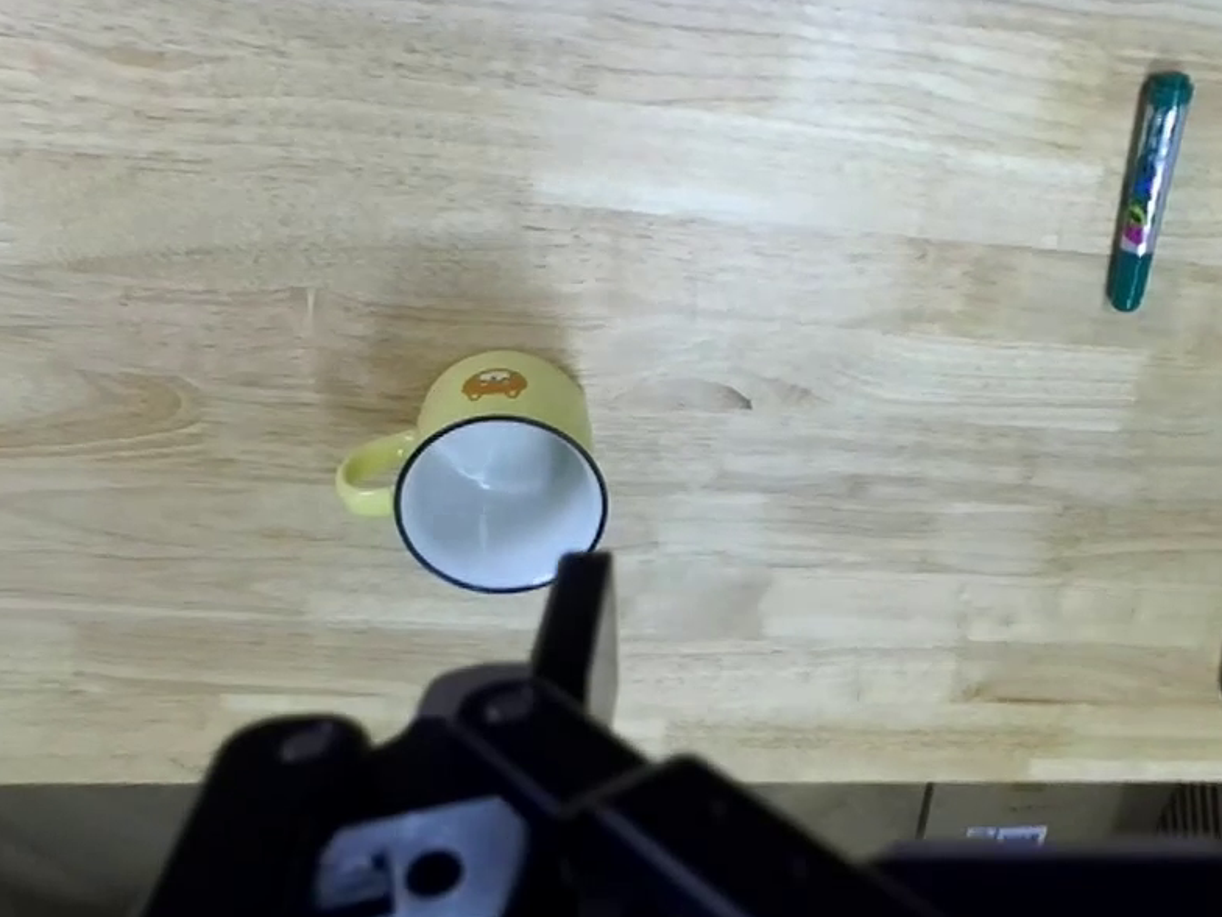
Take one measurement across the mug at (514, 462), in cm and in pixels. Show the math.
Actual size ≈ 10.7 cm
Endpoints: (412, 551), (585, 401)
Size in pixels = √((585 − 412)² + (551 − 401)²) = 229 px
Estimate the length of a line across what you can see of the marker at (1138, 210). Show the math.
Actual size ≈ 11.9 cm
Endpoints: (1116, 308), (1172, 71)
Size in pixels = √((1172 − 1116)² + (308 − 71)²) = 244 px
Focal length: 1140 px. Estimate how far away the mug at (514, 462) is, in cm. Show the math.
Depth = focal length × actual size ÷ size in pixels = 1140 × 10.7 ÷ 229 = 53.3 cm
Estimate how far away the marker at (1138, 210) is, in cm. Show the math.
Depth = focal length × actual size ÷ size in pixels = 1140 × 11.9 ÷ 244 = 55.6 cm
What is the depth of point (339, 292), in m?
0.552
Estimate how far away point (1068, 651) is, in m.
0.733
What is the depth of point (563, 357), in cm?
58.4
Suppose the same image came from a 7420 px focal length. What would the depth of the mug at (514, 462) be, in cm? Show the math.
Depth = focal length × actual size ÷ size in pixels = 7420 × 10.7 ÷ 229 = 346.7 cm
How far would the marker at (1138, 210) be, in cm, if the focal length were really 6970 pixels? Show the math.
Depth = focal length × actual size ÷ size in pixels = 6970 × 11.9 ÷ 244 = 339.9 cm
